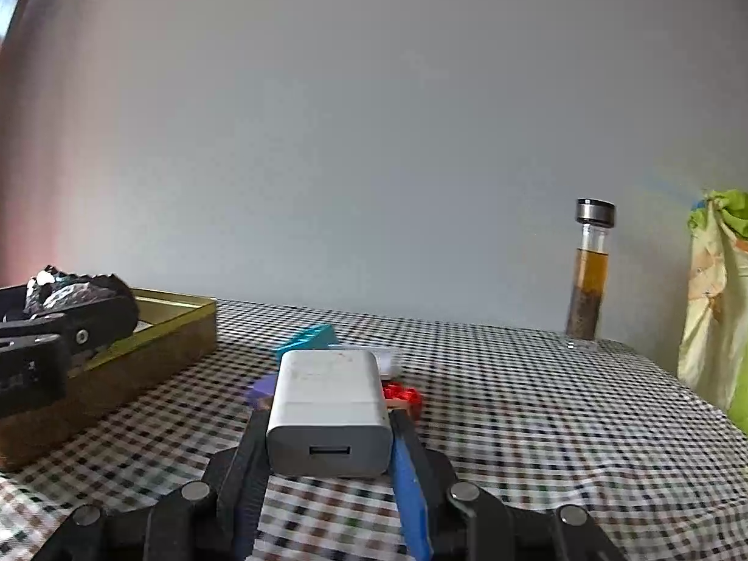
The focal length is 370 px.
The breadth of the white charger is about 34 mm.
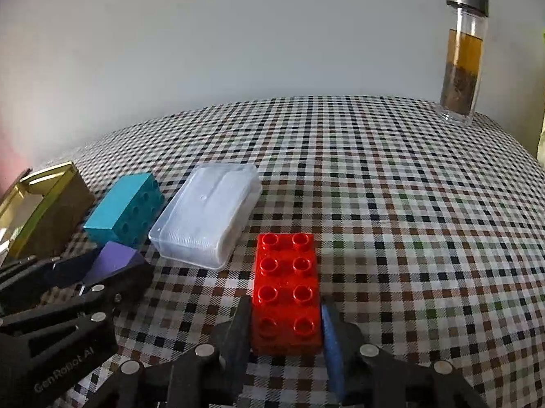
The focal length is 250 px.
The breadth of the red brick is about 31 mm.
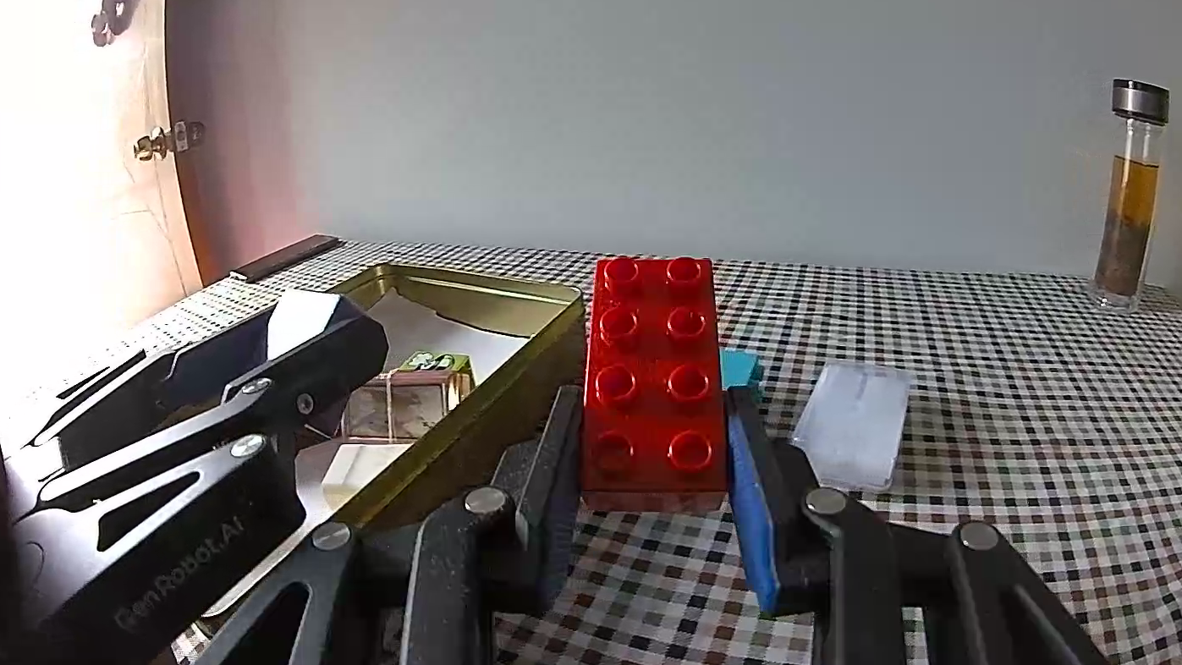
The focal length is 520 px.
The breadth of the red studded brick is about 30 mm.
